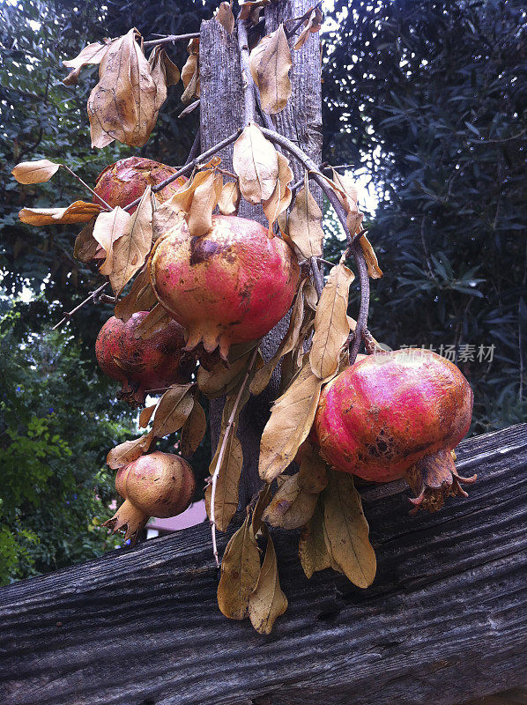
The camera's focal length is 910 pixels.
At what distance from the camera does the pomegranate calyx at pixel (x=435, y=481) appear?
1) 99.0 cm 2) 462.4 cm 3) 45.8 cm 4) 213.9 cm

3) 45.8 cm

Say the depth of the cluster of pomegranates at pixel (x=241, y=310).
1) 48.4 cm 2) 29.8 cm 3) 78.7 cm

1) 48.4 cm

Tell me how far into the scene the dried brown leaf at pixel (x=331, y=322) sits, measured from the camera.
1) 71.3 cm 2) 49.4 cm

2) 49.4 cm

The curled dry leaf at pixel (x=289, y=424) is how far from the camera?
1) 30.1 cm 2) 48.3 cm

2) 48.3 cm

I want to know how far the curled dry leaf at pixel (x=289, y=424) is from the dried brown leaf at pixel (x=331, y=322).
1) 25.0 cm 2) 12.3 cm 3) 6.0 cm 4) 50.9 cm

3) 6.0 cm

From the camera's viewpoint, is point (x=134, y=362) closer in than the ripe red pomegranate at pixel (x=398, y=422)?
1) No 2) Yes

1) No

